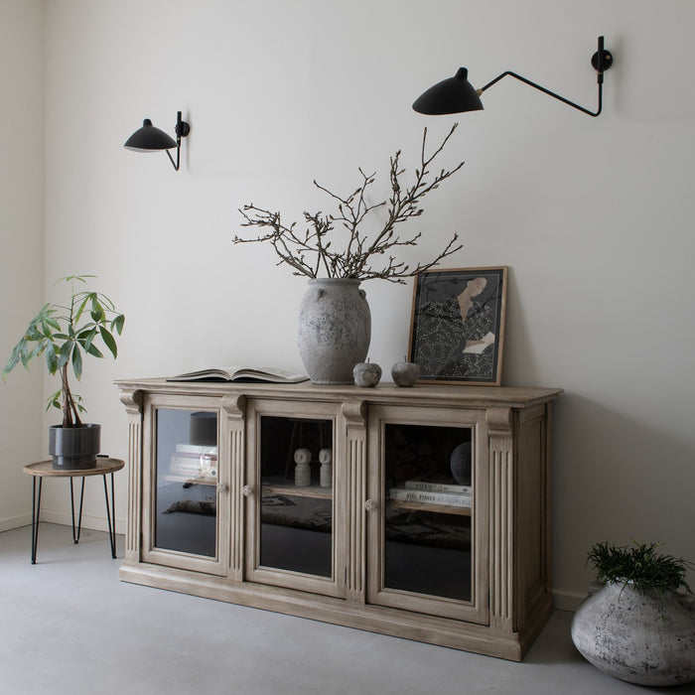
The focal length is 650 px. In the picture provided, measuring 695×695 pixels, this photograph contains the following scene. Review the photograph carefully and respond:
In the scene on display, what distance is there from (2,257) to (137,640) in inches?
83.2

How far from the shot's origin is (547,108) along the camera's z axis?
7.53 ft

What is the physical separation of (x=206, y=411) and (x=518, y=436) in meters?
1.13

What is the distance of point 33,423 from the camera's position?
3.37 meters

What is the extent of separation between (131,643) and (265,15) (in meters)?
2.51

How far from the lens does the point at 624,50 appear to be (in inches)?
85.6

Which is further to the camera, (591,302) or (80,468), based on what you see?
(80,468)

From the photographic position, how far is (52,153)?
3.39 metres

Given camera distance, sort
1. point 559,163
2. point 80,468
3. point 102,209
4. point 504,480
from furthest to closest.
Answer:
point 102,209
point 80,468
point 559,163
point 504,480

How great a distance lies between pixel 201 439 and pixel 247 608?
2.01ft

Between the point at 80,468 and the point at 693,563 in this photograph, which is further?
the point at 80,468

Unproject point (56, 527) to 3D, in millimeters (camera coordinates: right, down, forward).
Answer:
(-1479, 915, 3287)

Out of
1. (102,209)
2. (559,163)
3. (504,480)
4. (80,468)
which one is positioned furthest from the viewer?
(102,209)

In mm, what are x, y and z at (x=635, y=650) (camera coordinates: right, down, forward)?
(754, 793, 1692)

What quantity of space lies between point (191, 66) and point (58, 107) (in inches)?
34.3

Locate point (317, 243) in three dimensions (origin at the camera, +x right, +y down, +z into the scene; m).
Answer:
(-0.13, -0.43, 2.69)

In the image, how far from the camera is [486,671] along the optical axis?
1.79 metres

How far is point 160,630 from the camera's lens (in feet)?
6.72

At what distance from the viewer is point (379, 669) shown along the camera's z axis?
1.80 metres

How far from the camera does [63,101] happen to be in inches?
132

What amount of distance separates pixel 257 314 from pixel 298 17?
4.17 ft

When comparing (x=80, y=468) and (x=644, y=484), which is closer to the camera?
(x=644, y=484)

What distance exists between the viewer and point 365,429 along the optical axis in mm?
2096
